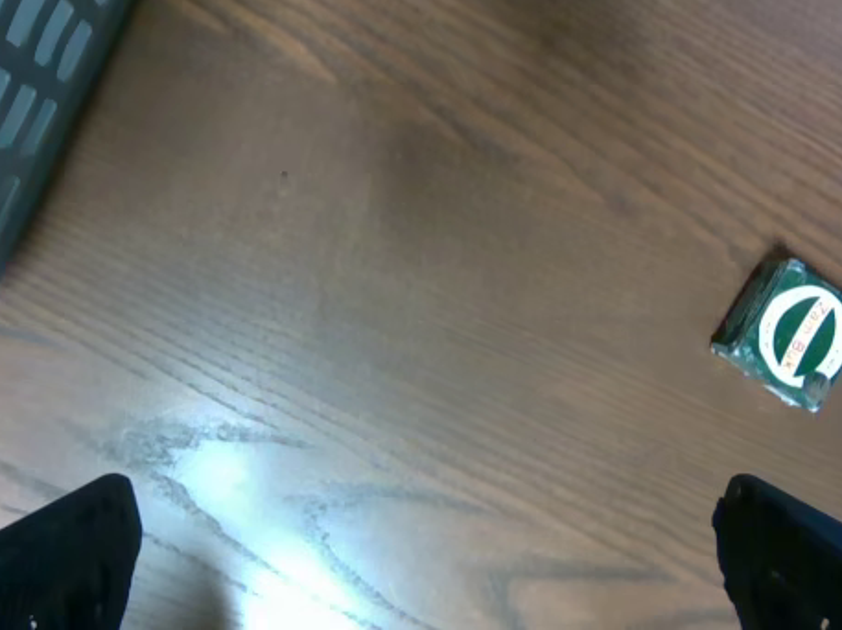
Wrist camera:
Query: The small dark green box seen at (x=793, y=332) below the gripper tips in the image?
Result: no
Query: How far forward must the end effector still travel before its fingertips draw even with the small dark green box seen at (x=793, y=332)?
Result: around 215 millimeters
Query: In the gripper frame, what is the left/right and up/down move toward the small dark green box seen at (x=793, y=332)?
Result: right: 204 millimeters; down: 87 millimeters
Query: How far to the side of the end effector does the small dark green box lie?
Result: right: 204 millimeters
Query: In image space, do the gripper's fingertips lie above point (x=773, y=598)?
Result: yes
